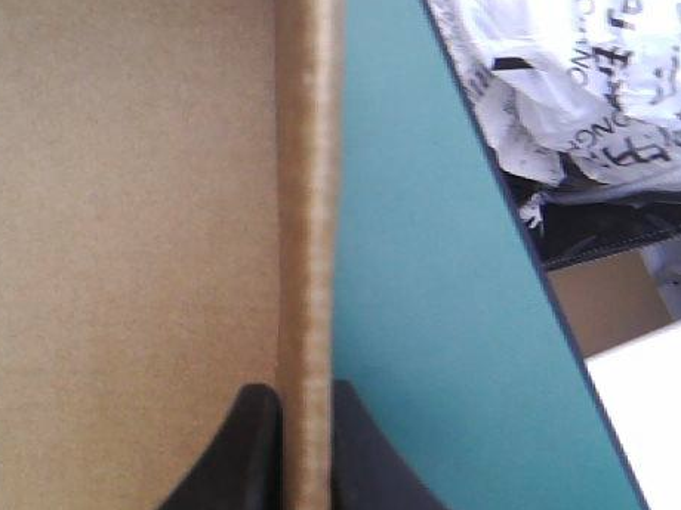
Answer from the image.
What's the camera's distance to point <329, 495>?
8.7 centimeters
Now find how far point <228, 425> is from point <404, 470>.
2.5 centimeters
Let me know the depth of point <228, 425>.
10.2 centimeters
Is distance camera to point <261, 453> smaller than 7.4 centimeters? Yes or no?
no
How far is point <184, 495> from me, looking through this camera?
8.4 centimeters
Please report the distance between the lens and point <404, 470>.
9.2 centimeters
From where this photo was taken, how far away is point <313, 451>?
9.7 centimeters
